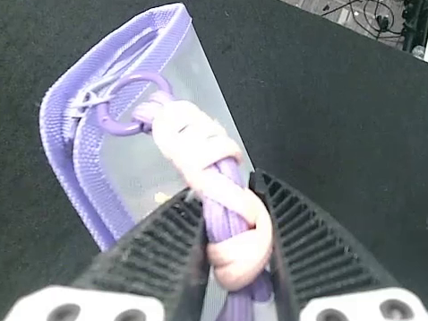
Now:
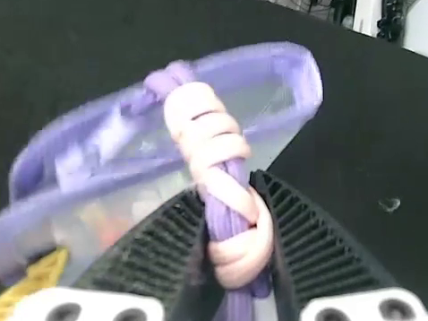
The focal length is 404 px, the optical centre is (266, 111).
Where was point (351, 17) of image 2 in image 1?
[422, 47]
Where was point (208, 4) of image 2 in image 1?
[307, 34]
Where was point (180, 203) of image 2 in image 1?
on the gripper
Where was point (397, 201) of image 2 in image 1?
out of view
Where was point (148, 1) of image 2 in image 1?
[250, 26]
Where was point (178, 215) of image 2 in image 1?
on the gripper
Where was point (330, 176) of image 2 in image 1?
[422, 223]
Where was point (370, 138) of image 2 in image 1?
out of view
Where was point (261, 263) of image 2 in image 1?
moved
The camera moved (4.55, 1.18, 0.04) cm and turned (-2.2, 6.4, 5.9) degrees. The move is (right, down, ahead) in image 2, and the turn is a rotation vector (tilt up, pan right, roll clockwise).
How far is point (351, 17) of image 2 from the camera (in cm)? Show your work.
In image 1: (422, 47)
Lens distortion: small
With the camera's turn undone = (422, 47) rotated by (2.2, -6.4, -5.9) degrees = (365, 20)
Shift in x = 365 - 351 = 14 px
Pixels from centre = 365 - 266 = 99 px
Depth = (focal length * move right - pixels from centre * move ahead) / shift = (404 * 4.55 - 99 * 0.04) / 14 = (1838.2 - 3.96) / 14 = 1834.24 / 14 = 131.0 cm
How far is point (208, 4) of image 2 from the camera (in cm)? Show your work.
In image 1: (307, 34)
Lens distortion: small
With the camera's turn undone = (307, 34) rotated by (2.2, -6.4, -5.9) degrees = (253, 17)
Shift in x = 253 - 208 = 45 px
Pixels from centre = 253 - 266 = -13 px
Depth = (focal length * move right - pixels from centre * move ahead) / shift = (404 * 4.55 - (-13) * 0.04) / 45 = (1838.2 - (-0.52)) / 45 = 1838.72 / 45 = 40.9 cm
